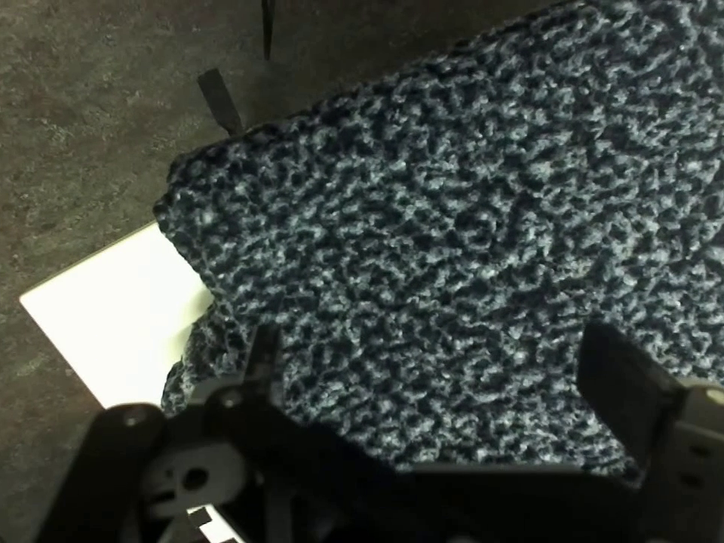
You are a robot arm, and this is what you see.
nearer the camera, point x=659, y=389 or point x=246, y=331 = Point x=659, y=389
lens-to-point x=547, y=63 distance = 10.0 in
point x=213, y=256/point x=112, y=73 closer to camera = Point x=213, y=256
